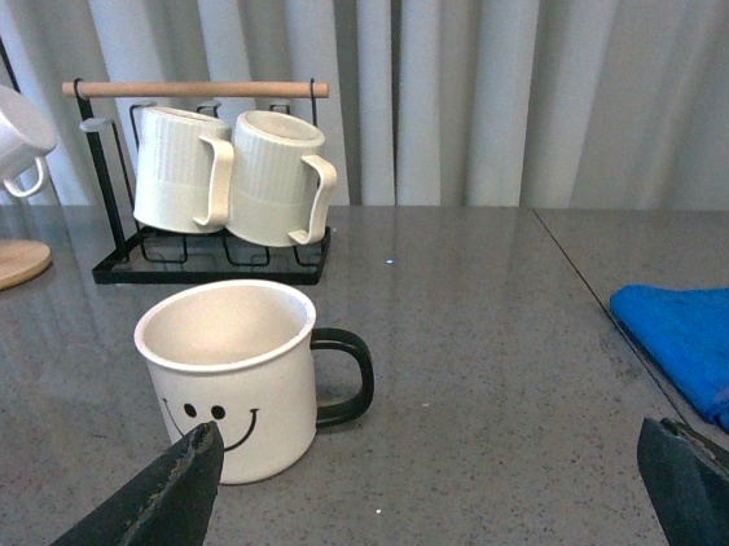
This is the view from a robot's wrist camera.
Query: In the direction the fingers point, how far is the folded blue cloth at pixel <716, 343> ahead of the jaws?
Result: 9.6 inches.
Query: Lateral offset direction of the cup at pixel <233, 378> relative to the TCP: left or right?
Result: Left.
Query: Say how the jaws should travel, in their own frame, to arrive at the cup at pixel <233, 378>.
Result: Left by 3.0 inches, down by 3.1 inches, forward by 4.8 inches.
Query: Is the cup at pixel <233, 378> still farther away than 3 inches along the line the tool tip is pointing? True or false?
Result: True.
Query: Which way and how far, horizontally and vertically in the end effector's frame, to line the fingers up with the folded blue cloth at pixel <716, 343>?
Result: Right by 9.7 inches, down by 5.4 inches.
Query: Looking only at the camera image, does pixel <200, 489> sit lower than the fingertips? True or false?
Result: True.
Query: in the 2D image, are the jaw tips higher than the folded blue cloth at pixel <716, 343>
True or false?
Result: False.
